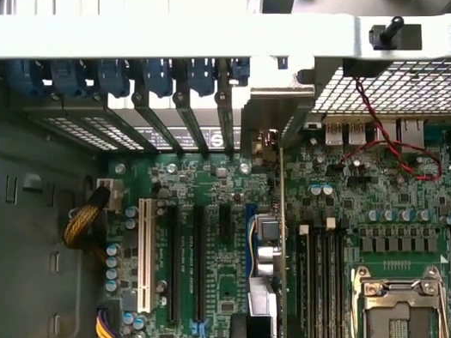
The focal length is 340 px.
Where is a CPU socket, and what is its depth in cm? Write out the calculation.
Location: (399, 320)
Opposite edges: (351, 322), (447, 322)
Span in pixels = 447 - 351 = 96 px
True span: about 7.6 cm
Depth = focal length * true span / span in pixels = 340 * 7.6 / 96 = 26.9 cm
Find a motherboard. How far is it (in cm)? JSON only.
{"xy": [393, 204], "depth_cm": 27.1}
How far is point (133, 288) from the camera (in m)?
0.266
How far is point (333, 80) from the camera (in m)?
0.183
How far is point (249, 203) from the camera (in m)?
0.271
